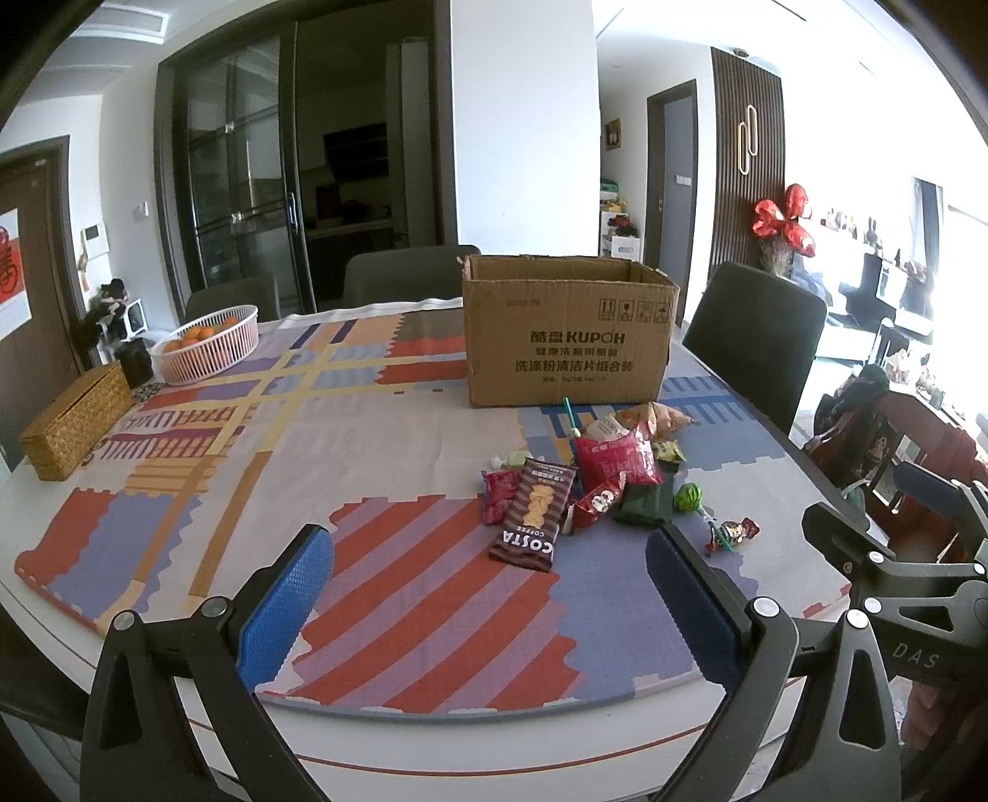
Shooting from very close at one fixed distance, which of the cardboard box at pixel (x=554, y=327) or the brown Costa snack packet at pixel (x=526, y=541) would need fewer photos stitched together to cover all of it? The brown Costa snack packet
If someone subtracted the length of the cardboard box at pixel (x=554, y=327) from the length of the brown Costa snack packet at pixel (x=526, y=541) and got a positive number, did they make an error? Yes
